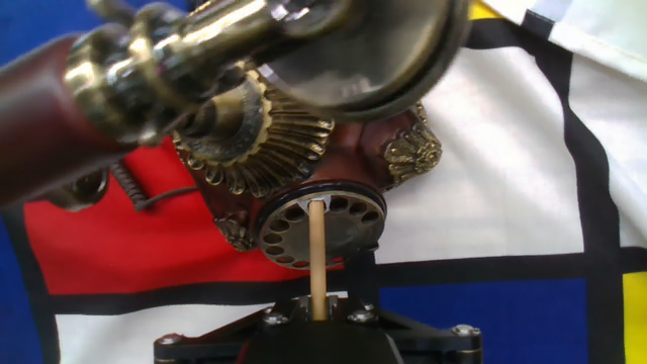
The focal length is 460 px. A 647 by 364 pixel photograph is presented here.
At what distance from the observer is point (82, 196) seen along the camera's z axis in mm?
210

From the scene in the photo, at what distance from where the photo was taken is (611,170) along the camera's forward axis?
0.316 metres

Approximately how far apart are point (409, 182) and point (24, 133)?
0.953 ft

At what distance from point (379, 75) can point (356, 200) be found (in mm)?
175

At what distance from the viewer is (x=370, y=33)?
103mm

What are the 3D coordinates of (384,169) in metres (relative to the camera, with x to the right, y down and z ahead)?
(0.040, -0.006, 0.314)

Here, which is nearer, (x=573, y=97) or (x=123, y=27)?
(x=123, y=27)

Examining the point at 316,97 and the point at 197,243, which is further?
the point at 197,243

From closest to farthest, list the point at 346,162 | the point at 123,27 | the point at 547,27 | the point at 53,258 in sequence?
the point at 123,27 < the point at 346,162 < the point at 547,27 < the point at 53,258

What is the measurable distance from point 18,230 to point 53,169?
0.393 meters

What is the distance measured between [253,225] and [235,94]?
0.106m

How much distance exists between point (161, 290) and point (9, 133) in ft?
1.110

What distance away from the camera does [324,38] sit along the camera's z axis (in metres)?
0.106

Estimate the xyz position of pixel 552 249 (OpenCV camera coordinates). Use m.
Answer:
(0.174, 0.055, 0.353)

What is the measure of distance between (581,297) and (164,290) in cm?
35.2

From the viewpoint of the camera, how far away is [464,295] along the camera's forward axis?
372mm

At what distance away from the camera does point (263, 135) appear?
22.3 cm

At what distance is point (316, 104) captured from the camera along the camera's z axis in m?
0.111

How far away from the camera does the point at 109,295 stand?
0.430 meters

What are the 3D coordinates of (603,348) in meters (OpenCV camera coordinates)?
(0.217, 0.133, 0.359)

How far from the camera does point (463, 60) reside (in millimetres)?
338

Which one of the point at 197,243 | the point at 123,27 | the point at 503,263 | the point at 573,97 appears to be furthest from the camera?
the point at 197,243

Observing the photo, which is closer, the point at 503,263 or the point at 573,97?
the point at 573,97
